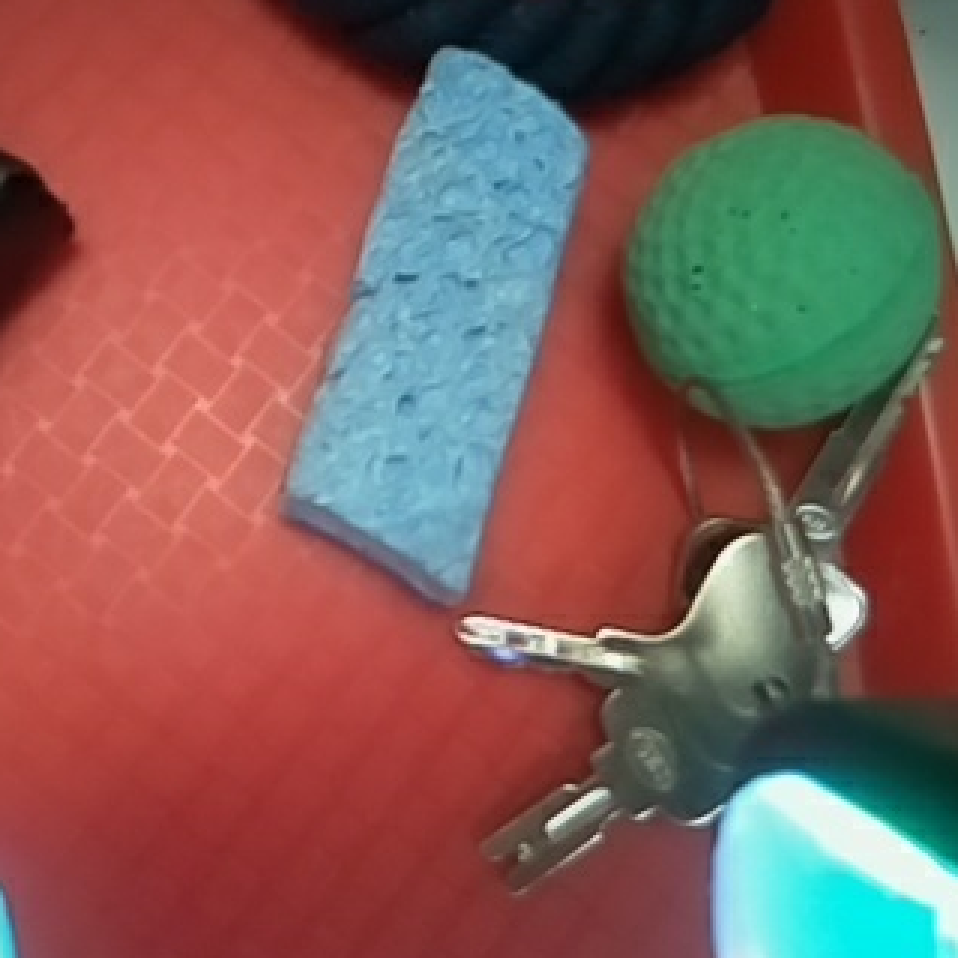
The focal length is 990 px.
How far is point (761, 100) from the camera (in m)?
0.156
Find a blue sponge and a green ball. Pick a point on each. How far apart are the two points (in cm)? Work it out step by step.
Blue sponge: at (405, 435), depth ~ 12.6 cm
Green ball: at (785, 252), depth ~ 11.5 cm
Offset in the image plane ~ 4.9 cm
Depth offset = 12.6 - 11.5 = 1.1 cm
Distance = sqrt(offset in the image plane**2 + depth offset**2) = sqrt(4.9**2 + 1.1**2) = 5.0 cm
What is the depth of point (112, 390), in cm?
14.4
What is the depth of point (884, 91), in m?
0.139
